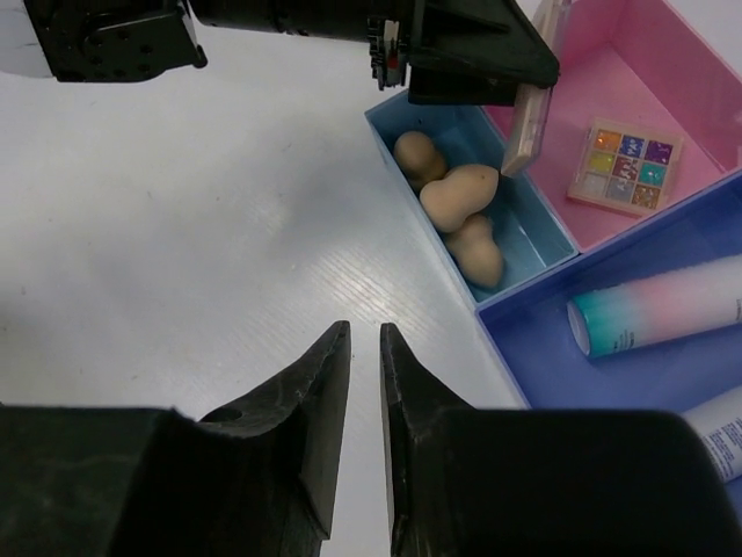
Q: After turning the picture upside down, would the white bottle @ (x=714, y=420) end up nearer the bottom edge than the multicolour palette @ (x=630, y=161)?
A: no
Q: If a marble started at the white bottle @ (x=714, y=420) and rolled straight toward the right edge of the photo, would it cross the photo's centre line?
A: no
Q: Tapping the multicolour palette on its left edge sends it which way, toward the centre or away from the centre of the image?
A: away from the centre
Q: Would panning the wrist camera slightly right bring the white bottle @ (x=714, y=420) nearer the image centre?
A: yes
